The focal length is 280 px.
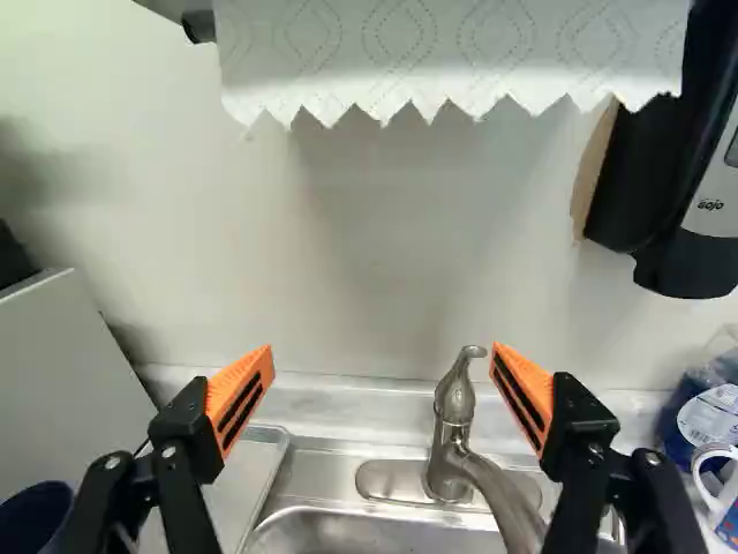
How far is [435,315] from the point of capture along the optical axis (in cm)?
39.8

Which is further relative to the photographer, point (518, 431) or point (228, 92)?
point (518, 431)

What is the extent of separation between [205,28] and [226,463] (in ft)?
1.769

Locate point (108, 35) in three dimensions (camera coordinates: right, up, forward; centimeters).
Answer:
(-29.0, 27.3, 27.8)

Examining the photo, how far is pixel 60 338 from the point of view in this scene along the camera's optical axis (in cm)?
32.8

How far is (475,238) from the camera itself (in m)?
0.340

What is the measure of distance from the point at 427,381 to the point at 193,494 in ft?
1.318

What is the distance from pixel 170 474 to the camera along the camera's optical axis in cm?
9.6

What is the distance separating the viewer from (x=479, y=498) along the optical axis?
0.376 metres

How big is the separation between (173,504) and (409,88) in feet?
0.589

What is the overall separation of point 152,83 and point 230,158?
10.7cm

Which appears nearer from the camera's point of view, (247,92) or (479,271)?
(247,92)

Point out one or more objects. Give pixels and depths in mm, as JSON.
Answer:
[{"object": "metal faucet", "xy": [456, 421], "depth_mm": 315}]

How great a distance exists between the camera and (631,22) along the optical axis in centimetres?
10.6

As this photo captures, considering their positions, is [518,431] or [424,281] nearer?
[424,281]

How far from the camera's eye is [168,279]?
0.422 m

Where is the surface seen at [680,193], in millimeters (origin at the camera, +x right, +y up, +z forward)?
(243, 77, 216)

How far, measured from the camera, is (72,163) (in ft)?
1.145
